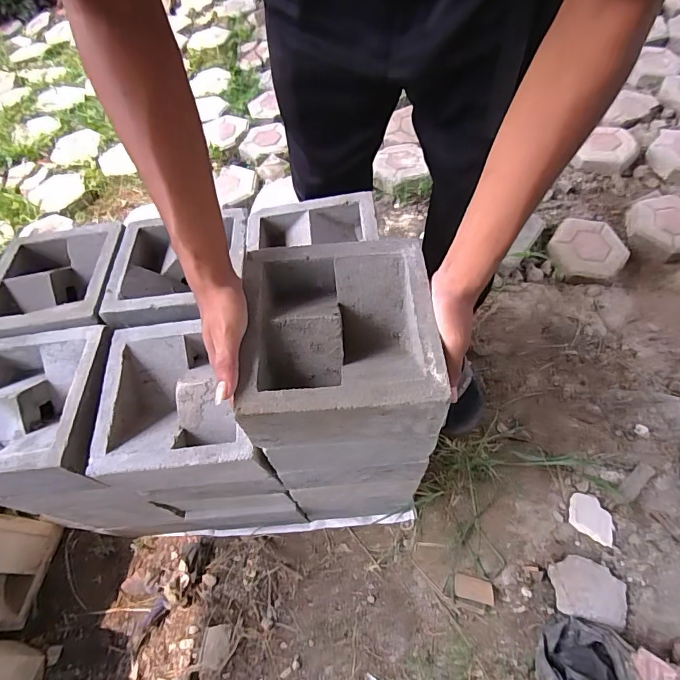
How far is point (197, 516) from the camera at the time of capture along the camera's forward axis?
2.444 feet

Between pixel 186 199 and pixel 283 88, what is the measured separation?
28.4cm

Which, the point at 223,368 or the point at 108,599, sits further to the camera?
the point at 108,599

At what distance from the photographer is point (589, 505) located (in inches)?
34.03

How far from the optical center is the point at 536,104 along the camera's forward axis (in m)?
0.368

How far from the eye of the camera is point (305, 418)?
39.5 centimetres

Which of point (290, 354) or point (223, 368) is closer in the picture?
point (223, 368)

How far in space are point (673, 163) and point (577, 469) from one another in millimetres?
1059

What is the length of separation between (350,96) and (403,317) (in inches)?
12.87

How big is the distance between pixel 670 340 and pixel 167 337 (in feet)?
3.982

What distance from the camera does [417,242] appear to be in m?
0.478

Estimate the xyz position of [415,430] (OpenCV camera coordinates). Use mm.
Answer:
(78, 94, 437)

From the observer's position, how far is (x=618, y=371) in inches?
41.72

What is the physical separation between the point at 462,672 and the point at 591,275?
974 mm

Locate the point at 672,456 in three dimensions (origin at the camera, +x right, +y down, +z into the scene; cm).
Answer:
(74.1, 26.0, 93.9)

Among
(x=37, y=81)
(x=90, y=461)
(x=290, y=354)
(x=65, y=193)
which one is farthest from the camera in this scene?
(x=37, y=81)

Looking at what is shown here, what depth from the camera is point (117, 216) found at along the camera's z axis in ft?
4.929

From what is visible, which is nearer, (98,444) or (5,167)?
(98,444)

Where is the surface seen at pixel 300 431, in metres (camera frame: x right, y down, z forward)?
(-0.040, 0.092, 0.422)

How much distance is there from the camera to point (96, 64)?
360 millimetres

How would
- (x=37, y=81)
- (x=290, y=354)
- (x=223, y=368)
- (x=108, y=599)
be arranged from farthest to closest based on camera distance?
(x=37, y=81), (x=108, y=599), (x=290, y=354), (x=223, y=368)

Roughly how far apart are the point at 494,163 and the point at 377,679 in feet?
2.788

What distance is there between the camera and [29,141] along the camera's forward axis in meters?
1.761
